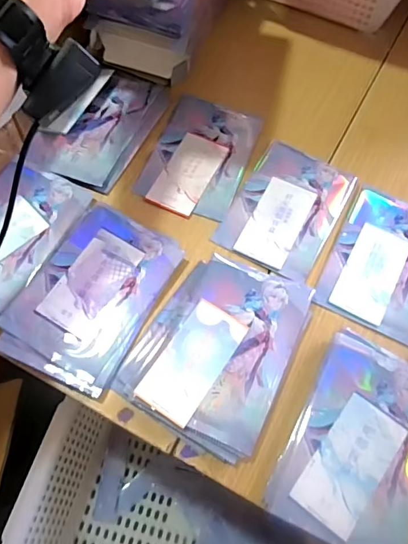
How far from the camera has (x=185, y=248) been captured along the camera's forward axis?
524mm

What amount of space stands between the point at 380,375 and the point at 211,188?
0.941ft

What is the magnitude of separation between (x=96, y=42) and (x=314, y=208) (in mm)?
368

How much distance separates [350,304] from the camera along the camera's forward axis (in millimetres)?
497

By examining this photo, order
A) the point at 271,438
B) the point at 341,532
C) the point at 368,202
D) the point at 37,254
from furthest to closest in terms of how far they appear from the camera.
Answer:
the point at 368,202, the point at 37,254, the point at 271,438, the point at 341,532

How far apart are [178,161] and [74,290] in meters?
0.21

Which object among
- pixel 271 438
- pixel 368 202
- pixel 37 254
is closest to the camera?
pixel 271 438

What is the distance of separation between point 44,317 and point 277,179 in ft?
1.04

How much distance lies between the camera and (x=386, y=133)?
0.61 m

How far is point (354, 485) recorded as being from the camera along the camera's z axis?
0.41 metres

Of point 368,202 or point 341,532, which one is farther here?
point 368,202

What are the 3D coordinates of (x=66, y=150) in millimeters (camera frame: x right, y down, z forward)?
(-172, -152, 574)

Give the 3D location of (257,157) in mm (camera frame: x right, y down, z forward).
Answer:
(68, -147, 585)

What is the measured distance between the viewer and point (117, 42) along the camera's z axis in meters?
0.63

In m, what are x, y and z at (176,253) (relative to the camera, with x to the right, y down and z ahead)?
(-0.031, -0.020, 0.507)

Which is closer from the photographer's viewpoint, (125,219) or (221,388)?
(221,388)

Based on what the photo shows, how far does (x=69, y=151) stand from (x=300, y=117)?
304 mm

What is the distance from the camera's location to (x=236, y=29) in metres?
0.68

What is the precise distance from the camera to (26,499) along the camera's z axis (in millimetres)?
462

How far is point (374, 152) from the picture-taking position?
0.59m

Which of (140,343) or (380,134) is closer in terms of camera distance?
(140,343)

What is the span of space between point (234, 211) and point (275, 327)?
15.6 cm

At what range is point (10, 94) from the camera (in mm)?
361
